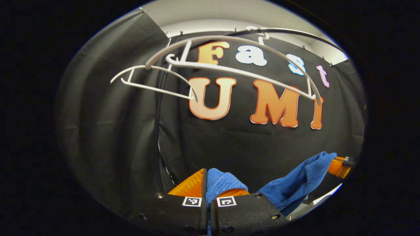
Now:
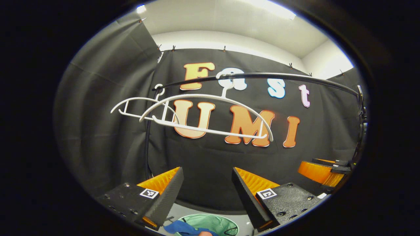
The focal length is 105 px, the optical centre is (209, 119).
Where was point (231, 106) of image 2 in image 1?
[254, 80]
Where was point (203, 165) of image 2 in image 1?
[225, 152]
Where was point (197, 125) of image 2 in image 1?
[217, 103]
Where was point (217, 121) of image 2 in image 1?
[240, 98]
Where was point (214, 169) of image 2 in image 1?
[238, 156]
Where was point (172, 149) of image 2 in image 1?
[189, 135]
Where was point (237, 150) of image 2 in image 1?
[264, 132]
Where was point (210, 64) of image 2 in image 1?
[223, 43]
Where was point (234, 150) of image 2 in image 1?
[260, 131]
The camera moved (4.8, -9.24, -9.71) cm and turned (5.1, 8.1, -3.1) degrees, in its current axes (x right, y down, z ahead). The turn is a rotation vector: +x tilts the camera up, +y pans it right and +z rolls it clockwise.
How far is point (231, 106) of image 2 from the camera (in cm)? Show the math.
Same point in image 1: (254, 80)
Lens distortion: too large to triangulate
Estimated depth ≈ 72.1 cm
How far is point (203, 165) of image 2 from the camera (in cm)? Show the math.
Same point in image 1: (225, 152)
Lens distortion: too large to triangulate
Estimated depth ≈ 73.0 cm
